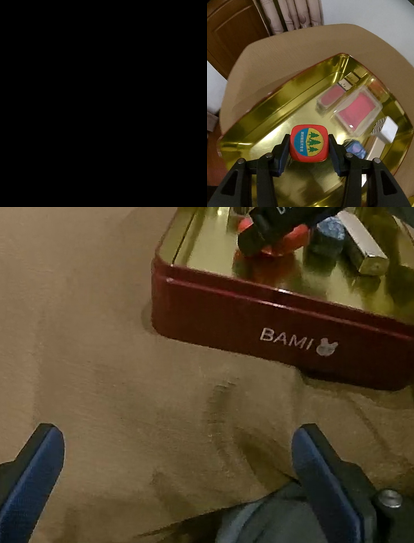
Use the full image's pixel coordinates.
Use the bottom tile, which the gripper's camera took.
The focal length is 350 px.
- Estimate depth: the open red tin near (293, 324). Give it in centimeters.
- 17.3 centimeters.
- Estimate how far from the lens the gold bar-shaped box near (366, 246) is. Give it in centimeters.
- 25.3 centimeters.
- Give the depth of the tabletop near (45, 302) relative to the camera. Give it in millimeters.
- 222 millimeters.
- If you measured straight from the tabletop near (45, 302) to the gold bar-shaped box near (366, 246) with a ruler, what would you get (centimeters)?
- 25.7 centimeters.
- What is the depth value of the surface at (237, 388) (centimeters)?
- 19.2 centimeters.
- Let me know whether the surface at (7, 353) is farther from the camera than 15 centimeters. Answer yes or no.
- Yes.
